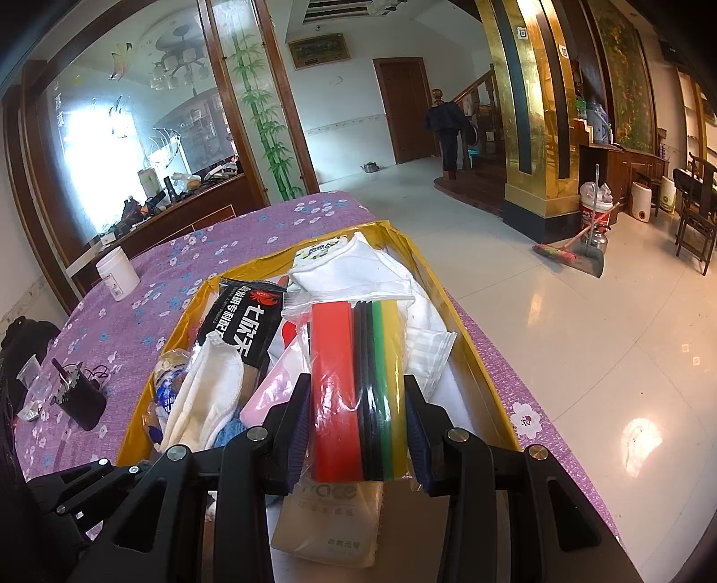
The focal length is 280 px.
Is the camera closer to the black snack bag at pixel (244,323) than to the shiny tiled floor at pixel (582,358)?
yep

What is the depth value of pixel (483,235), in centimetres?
~185.3 cm

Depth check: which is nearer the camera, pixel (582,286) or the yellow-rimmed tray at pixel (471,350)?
the yellow-rimmed tray at pixel (471,350)

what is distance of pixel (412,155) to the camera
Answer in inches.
~167.1 in

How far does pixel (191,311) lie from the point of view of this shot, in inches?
~10.3 in

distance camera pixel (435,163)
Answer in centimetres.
~390.9 cm

